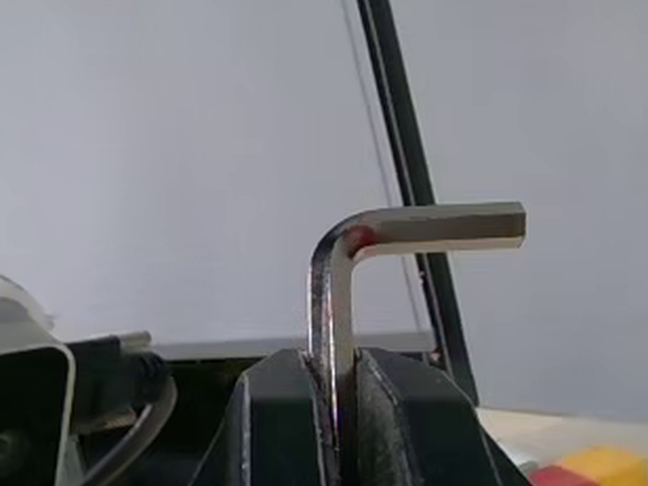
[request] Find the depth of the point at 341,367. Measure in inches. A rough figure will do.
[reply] 4
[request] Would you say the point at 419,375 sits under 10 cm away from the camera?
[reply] yes
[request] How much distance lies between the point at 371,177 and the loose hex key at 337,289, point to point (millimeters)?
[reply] 930
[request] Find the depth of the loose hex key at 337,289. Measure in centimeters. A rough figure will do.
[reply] 10
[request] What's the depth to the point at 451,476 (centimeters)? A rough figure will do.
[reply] 7
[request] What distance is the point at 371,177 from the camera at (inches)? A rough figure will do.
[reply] 40
